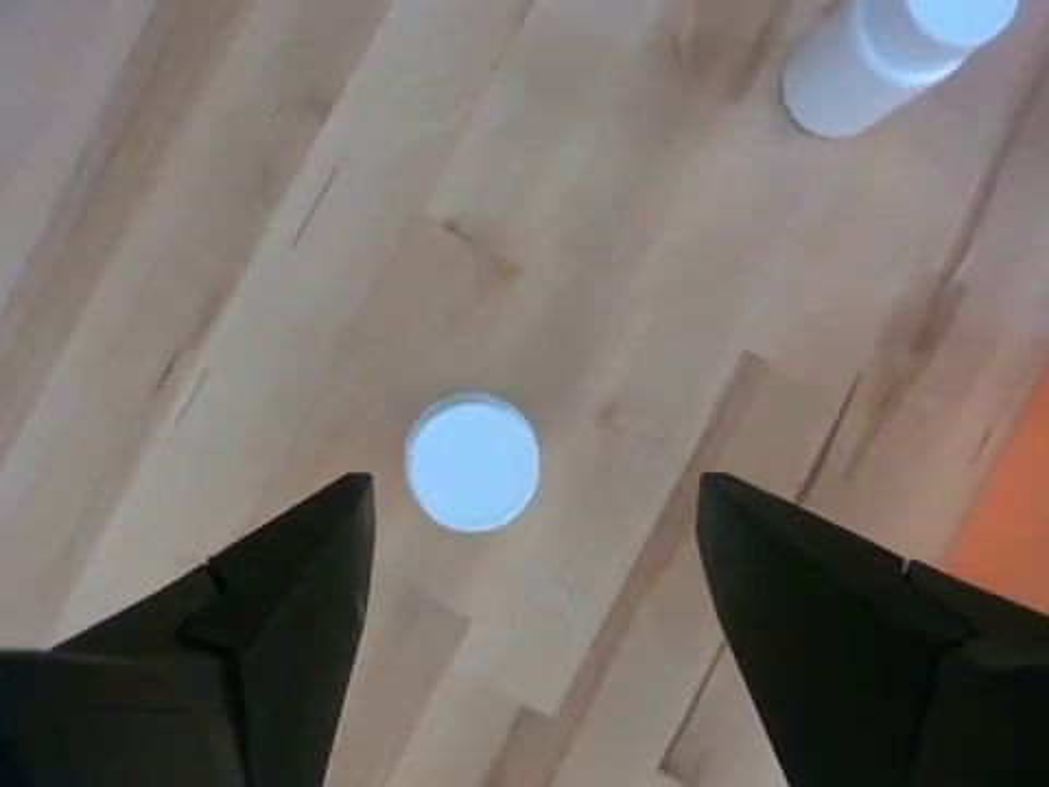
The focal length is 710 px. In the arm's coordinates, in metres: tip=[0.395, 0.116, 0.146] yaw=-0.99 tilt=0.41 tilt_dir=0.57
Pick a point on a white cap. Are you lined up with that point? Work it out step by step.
White cap: at (473, 444)
Where the gripper would land: (521, 474)
Error right in the picture ≈ -0.014 m
Error up in the picture ≈ 0.008 m
Picture right, in the arm's axes = (cos(yaw), sin(yaw)) = (cos(-0.99), sin(-0.99)) = (0.549, -0.836)
Picture up, in the arm's axes = (-sin(yaw), cos(yaw)) = (0.836, 0.549)
Move = error right × picture right + error up × picture up = -0.014 × (0.549, -0.836) + 0.008 × (0.836, 0.549) = (-0.001, 0.016) m
Goal = tip + move = (0.395, 0.116) + (-0.001, 0.016) = (0.394, 0.132) m
Distance to move = √((-0.001)² + 0.016²) = 0.016 m
Lined up (within 0.02 m)? 0.016 < 0.02, so yes
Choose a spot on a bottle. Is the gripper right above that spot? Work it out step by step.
Bottle: at (890, 44)
Where the gripper would land: (521, 474)
Error right in the picture ≈ 0.111 m
Error up in the picture ≈ 0.127 m
Picture right, in the arm's axes = (cos(yaw), sin(yaw)) = (cos(-0.99), sin(-0.99)) = (0.549, -0.836)
Picture up, in the arm's axes = (-sin(yaw), cos(yaw)) = (0.836, 0.549)
Move = error right × picture right + error up × picture up = 0.111 × (0.549, -0.836) + 0.127 × (0.836, 0.549) = (0.167, -0.023) m
Goal = tip + move = (0.395, 0.116) + (0.167, -0.023) = (0.562, 0.093) m
Distance to move = √(0.167² + (-0.023)²) = 0.169 m
Lined up (within 0.02 m)? 0.169 ≥ 0.02, so no
